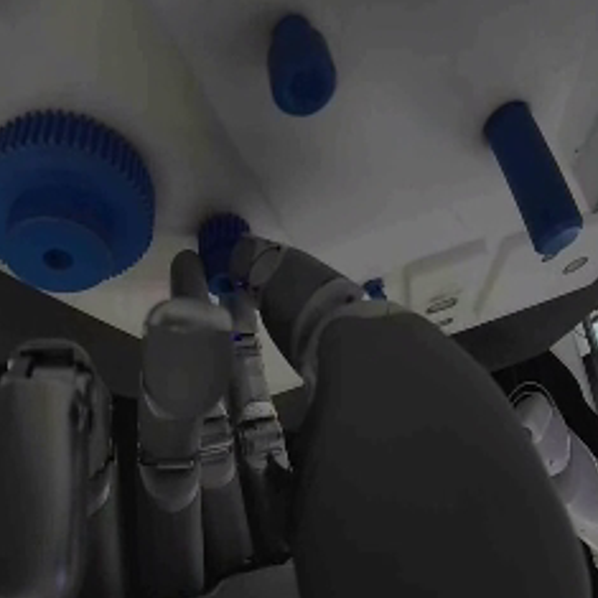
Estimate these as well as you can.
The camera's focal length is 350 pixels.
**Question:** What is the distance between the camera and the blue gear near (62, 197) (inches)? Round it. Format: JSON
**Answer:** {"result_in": 3}

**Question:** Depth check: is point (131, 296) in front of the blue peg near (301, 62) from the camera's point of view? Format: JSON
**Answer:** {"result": false}

